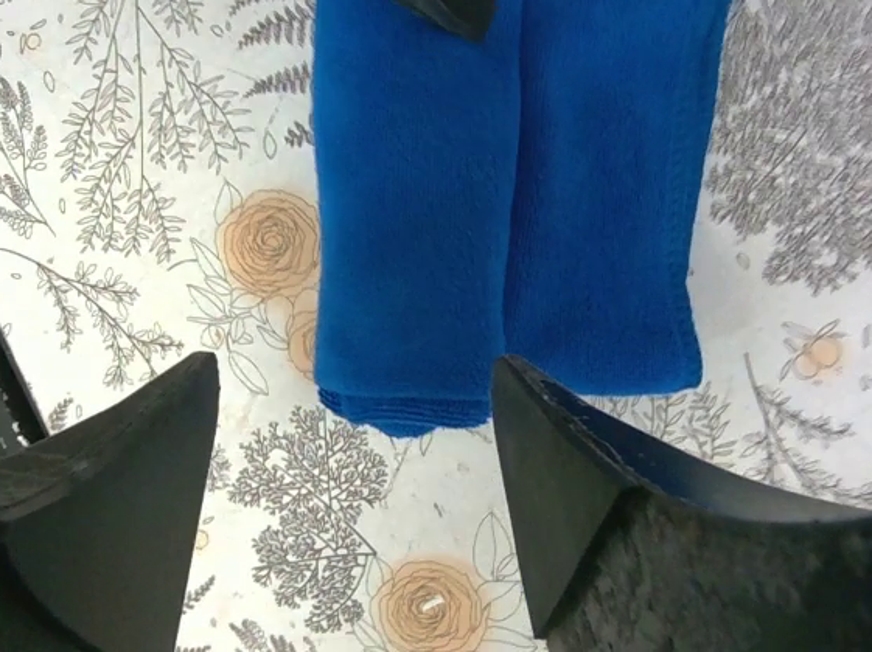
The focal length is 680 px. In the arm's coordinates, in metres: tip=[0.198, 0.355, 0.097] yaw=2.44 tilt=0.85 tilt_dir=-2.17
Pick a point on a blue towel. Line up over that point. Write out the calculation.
Blue towel: at (417, 89)
Where the gripper would land: (373, 342)
Offset right in the picture ≈ 0.012 m
Offset up in the picture ≈ 0.074 m
Picture right, in the arm's axes = (cos(yaw), sin(yaw)) = (cos(2.44), sin(2.44)) = (-0.764, 0.645)
Picture up, in the arm's axes = (-sin(yaw), cos(yaw)) = (-0.645, -0.764)
Move = offset right × picture right + offset up × picture up = 0.012 × (-0.764, 0.645) + 0.074 × (-0.645, -0.764) = (-0.057, -0.049) m
Goal = tip + move = (0.198, 0.355) + (-0.057, -0.049) = (0.141, 0.306) m
Distance to move = √((-0.057)² + (-0.049)²) = 0.075 m
Lined up to begin with (within 0.02 m)? 0.075 ≥ 0.02, so no
